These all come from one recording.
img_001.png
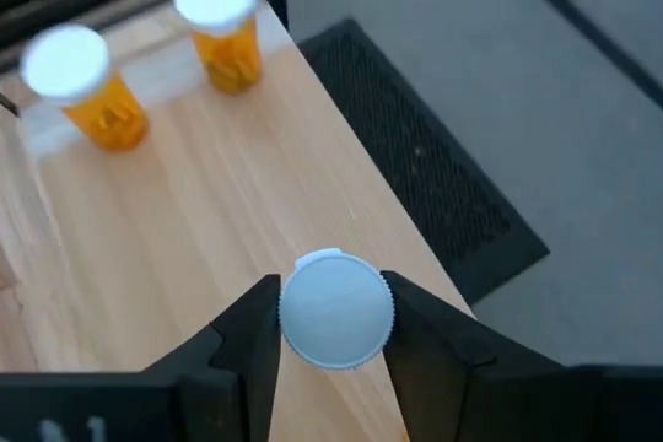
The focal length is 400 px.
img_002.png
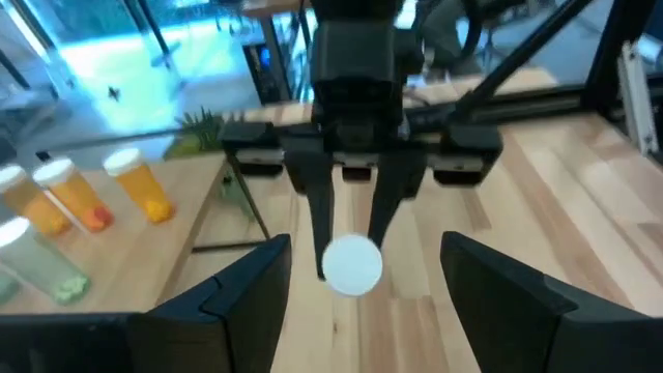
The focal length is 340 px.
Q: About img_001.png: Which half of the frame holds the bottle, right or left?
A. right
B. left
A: B.
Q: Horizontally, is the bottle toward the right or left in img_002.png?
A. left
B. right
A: A.
